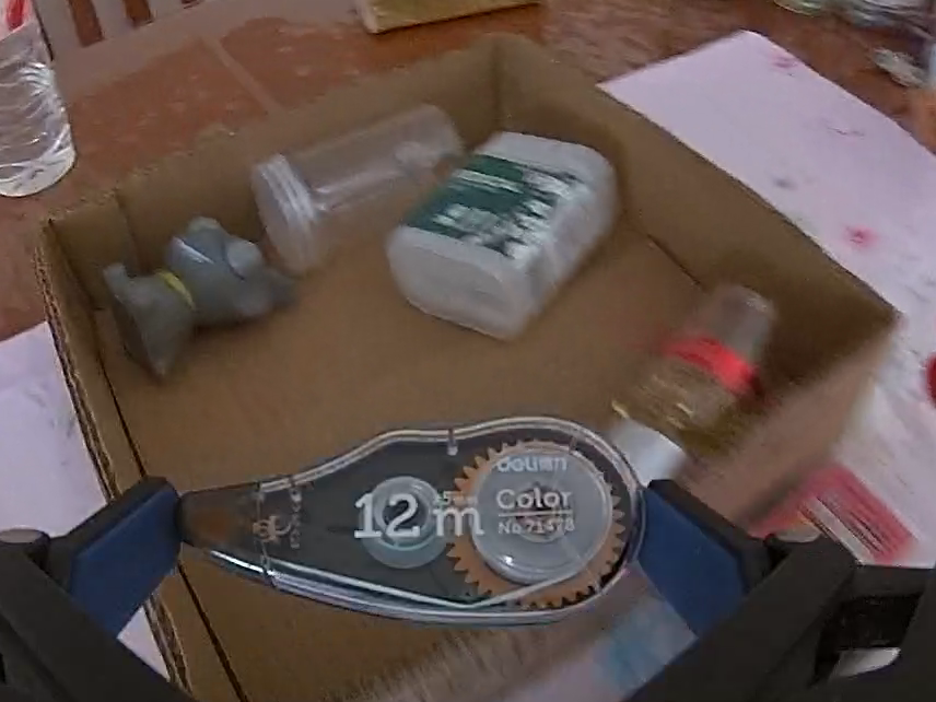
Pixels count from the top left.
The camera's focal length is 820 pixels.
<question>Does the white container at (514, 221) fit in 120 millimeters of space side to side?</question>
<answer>yes</answer>
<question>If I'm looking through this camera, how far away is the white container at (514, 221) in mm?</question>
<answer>311 millimeters</answer>
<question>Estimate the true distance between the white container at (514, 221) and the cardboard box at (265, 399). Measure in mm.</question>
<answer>121 millimeters</answer>
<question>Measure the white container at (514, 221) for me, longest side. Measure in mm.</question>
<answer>95 millimeters</answer>
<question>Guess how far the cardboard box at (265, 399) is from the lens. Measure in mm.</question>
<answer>322 millimeters</answer>
